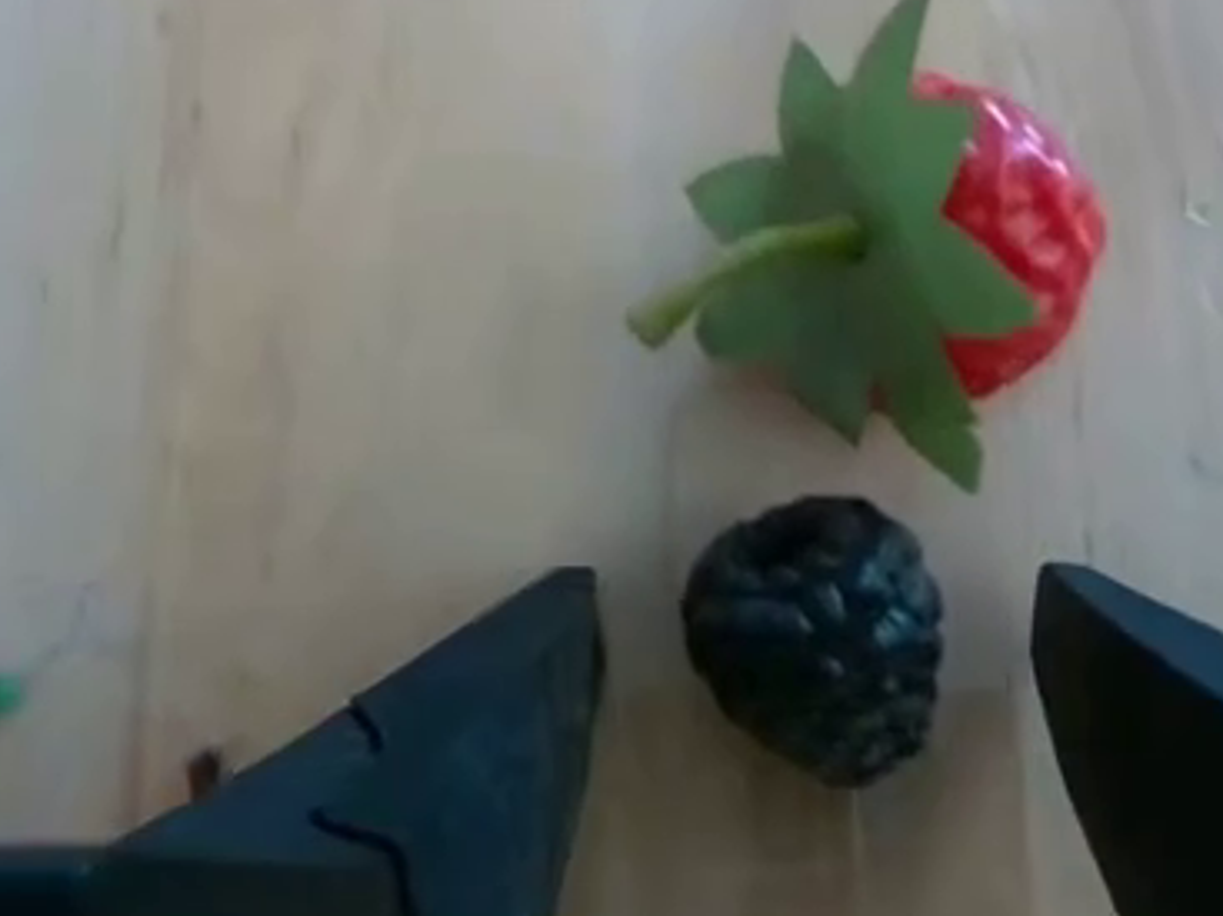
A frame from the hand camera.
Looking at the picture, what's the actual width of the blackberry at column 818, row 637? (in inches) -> about 0.9 in
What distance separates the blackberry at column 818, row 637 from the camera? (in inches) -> about 3.8 in
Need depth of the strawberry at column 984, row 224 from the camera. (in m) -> about 0.088 m
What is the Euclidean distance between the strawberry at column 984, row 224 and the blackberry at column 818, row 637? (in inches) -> about 1.5 in
